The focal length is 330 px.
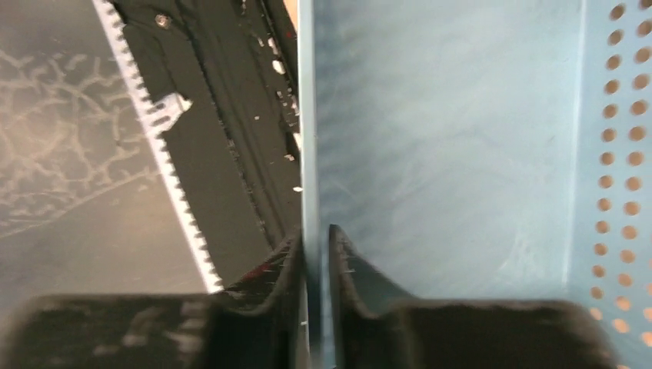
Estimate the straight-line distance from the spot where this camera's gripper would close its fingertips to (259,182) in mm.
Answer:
125

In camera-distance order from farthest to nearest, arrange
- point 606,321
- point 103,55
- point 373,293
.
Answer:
point 103,55
point 606,321
point 373,293

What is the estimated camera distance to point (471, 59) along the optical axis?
0.727 feet

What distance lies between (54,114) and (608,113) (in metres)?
0.42

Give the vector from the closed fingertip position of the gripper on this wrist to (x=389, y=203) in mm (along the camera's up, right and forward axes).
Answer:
(9, 48, 81)

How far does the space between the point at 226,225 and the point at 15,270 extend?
0.22m

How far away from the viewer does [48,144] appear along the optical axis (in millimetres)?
288

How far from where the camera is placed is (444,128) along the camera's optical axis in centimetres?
22.6

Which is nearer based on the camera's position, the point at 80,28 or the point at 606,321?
the point at 606,321

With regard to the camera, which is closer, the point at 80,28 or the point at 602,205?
the point at 602,205

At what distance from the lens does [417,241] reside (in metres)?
0.23

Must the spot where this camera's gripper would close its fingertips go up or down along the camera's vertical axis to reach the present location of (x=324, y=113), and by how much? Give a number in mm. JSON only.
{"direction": "up", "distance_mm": 69}

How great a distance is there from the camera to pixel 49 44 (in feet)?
0.92

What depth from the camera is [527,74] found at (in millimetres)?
223

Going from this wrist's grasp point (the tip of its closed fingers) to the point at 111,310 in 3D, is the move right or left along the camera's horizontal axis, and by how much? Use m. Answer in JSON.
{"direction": "left", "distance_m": 0.017}

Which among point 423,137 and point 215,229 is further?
point 215,229

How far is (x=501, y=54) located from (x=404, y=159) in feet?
0.32

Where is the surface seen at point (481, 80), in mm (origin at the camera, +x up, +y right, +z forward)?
(72, 105, 223)

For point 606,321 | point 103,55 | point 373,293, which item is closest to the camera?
point 373,293

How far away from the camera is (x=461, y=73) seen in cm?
22.2

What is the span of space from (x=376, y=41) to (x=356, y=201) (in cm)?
10.7

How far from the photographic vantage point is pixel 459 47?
221 mm

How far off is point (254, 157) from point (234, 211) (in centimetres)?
4.7

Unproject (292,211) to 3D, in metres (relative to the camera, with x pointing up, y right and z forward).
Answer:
(-0.020, -0.026, 0.260)

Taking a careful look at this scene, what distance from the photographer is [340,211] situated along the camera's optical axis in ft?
0.75

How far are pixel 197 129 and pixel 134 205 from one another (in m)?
0.09

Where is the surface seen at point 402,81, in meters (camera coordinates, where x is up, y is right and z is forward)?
(0.071, 0.051, 0.222)
